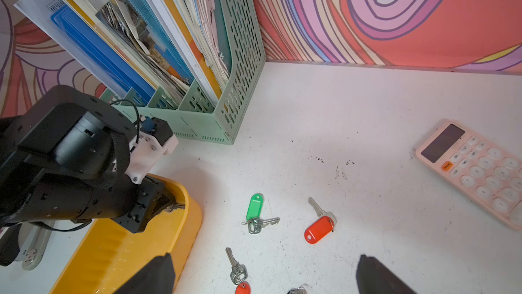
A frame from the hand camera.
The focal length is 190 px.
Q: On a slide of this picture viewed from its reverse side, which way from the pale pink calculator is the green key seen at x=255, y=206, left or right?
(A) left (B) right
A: (B)
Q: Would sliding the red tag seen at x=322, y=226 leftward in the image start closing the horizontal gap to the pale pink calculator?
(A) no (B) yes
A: (A)
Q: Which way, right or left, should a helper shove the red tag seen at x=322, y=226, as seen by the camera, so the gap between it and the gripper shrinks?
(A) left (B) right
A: (A)
